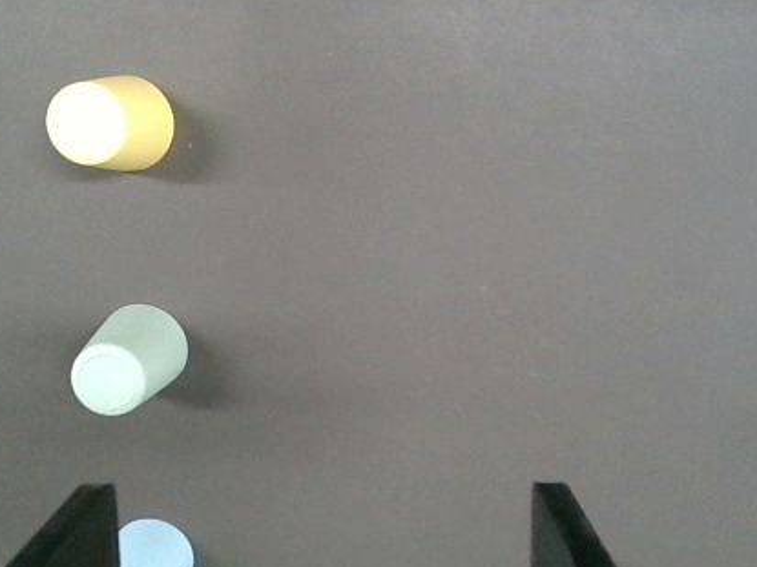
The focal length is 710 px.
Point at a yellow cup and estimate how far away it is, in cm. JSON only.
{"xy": [106, 121], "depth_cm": 48.7}
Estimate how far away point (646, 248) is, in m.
0.581
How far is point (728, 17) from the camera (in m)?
0.545
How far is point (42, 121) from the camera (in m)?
0.572
